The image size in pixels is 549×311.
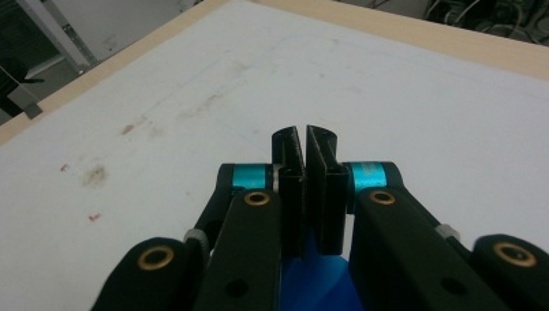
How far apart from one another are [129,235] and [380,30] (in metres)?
0.355

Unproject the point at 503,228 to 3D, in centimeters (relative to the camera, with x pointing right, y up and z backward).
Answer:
(15.0, -4.8, -19.4)

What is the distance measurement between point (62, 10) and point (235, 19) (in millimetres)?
1466

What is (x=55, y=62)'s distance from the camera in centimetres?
169.4

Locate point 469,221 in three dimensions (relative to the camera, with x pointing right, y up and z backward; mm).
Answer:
(132, -45, -201)

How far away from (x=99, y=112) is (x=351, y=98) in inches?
12.54

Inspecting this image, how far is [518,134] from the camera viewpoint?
0.768 ft

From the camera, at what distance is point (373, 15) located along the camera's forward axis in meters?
0.386

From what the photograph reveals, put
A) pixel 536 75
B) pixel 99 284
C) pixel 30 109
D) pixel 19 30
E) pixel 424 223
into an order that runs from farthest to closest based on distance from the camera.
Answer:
pixel 19 30
pixel 30 109
pixel 536 75
pixel 99 284
pixel 424 223

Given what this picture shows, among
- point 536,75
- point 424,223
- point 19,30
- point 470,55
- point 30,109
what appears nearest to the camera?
point 424,223

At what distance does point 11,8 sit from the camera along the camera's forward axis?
1.477 meters

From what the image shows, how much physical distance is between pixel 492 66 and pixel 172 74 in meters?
0.369

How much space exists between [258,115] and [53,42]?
5.537ft

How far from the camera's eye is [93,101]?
1.327ft

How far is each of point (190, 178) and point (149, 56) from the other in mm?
266

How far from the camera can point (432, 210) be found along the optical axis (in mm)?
211

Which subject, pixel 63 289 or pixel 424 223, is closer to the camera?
pixel 424 223

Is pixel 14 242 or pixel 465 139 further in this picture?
pixel 14 242

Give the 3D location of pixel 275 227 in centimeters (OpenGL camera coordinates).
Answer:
(0.0, -1.5, -6.3)

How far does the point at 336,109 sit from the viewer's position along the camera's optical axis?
29.4 centimetres

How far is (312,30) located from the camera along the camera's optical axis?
0.394 m

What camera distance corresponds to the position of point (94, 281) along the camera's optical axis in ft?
0.769

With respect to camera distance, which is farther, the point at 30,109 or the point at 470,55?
the point at 30,109
